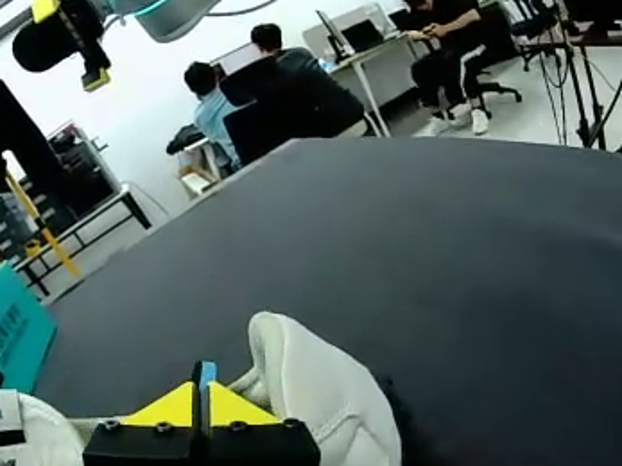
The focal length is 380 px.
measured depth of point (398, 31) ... 321 cm
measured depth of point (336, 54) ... 313 cm
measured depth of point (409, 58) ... 379 cm
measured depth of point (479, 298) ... 25 cm
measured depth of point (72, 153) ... 224 cm
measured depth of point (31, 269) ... 251 cm
